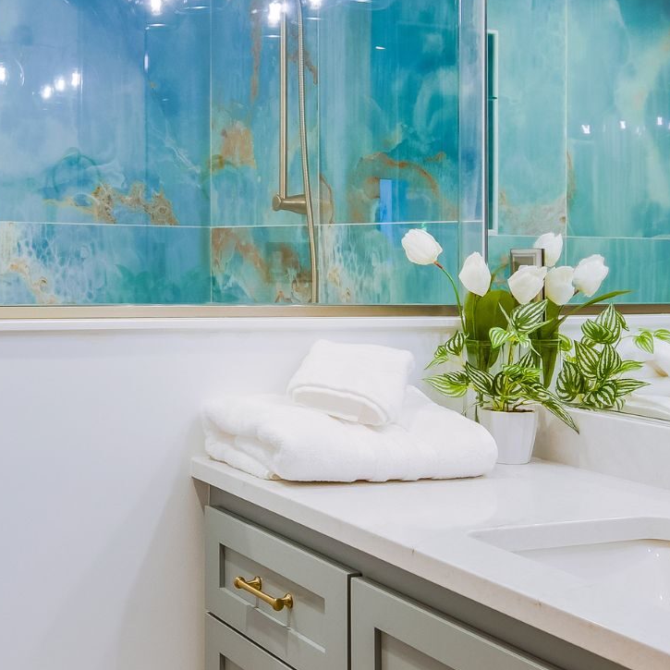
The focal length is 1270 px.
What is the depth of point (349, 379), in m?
2.080
